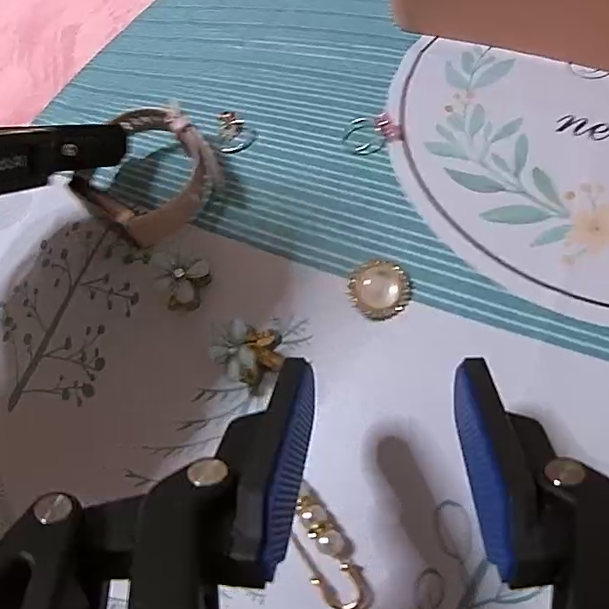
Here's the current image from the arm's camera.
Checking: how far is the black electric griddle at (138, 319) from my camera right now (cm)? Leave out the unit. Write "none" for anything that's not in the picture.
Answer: none
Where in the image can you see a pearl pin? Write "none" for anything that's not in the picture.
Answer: (330, 545)
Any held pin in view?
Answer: No
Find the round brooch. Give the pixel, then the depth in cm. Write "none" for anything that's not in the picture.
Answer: (376, 289), 16.9 centimeters
